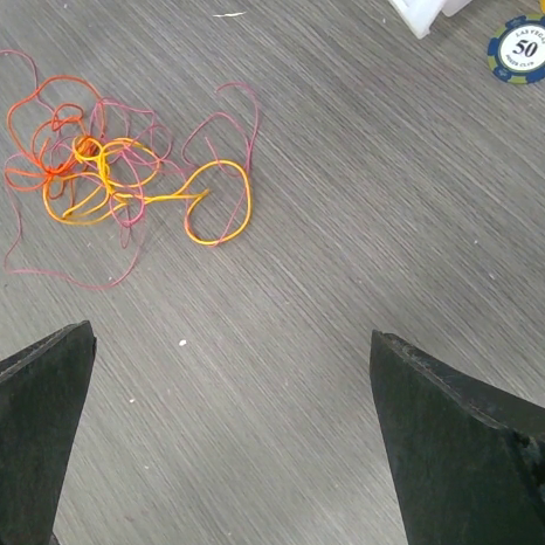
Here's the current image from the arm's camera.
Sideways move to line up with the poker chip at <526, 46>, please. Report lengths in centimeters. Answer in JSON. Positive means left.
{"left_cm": -17}
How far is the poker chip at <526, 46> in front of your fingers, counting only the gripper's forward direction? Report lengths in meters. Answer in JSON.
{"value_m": 0.21}
